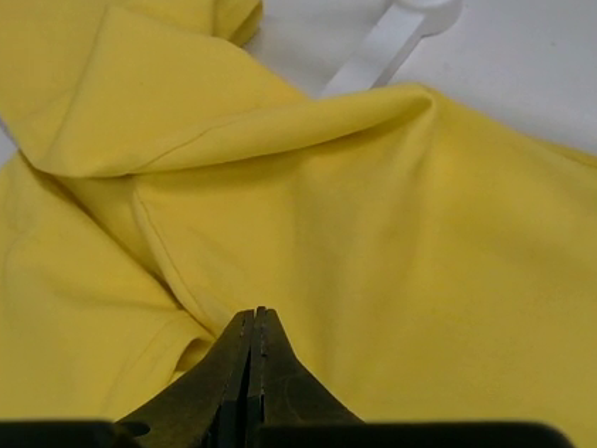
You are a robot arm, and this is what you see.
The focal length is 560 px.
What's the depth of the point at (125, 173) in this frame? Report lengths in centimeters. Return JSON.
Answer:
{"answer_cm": 36.3}
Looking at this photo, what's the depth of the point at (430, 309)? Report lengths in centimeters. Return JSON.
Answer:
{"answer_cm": 30.7}
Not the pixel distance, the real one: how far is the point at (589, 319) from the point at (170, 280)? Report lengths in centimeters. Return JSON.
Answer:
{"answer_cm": 23.5}
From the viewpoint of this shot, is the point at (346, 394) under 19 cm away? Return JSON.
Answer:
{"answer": false}
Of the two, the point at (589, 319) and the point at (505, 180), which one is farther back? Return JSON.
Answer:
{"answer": "point at (505, 180)"}
